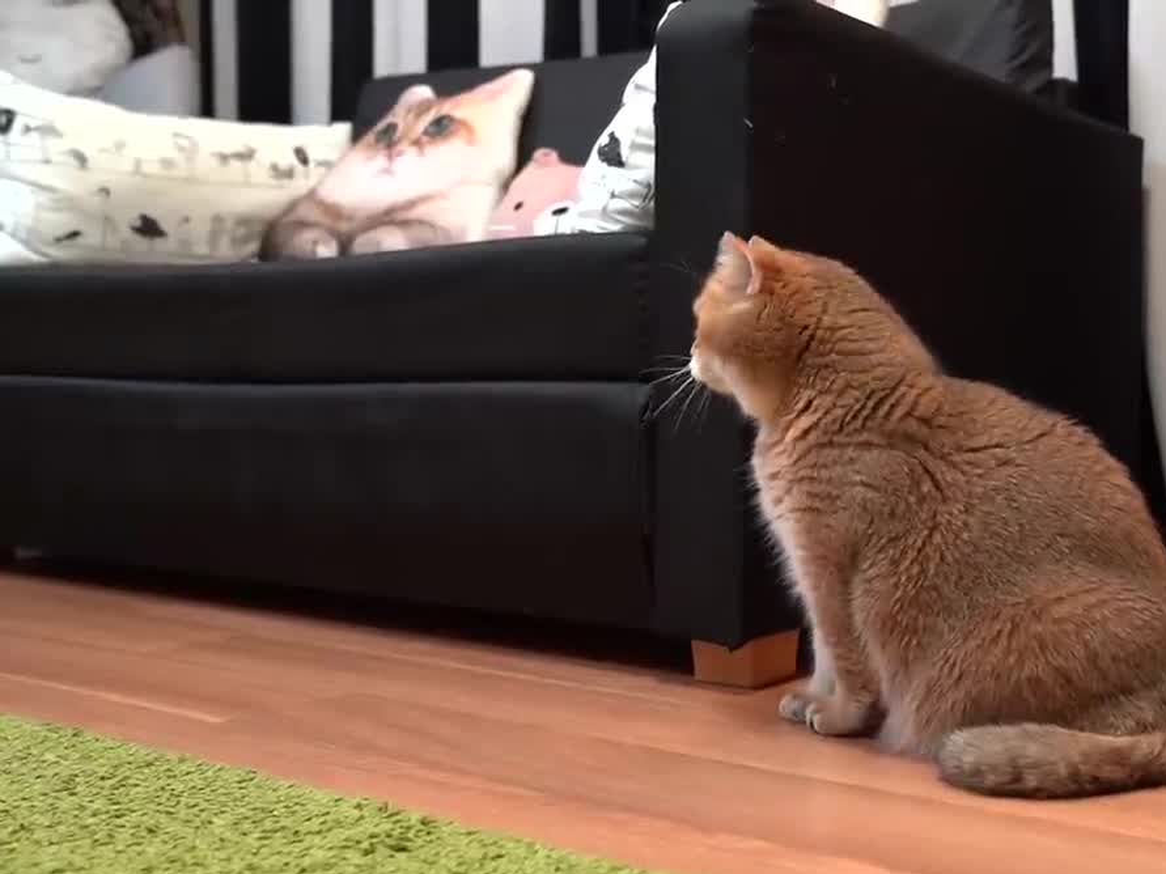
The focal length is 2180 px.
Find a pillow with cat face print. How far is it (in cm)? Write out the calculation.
Pixel: (412, 177)
Opposite edges: (265, 257), (533, 85)
Size in the image = √((533 - 265)² + (257 - 85)²) = 318 px
Physical size ≈ 32.5 cm
Distance from the camera = focal length · physical size / size in the image = 2180 · 32.5 / 318 = 222.8 cm
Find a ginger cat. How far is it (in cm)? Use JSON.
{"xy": [955, 552], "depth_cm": 136.0}
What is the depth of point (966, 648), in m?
1.346
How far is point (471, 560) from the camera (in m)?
1.673
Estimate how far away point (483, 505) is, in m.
1.650
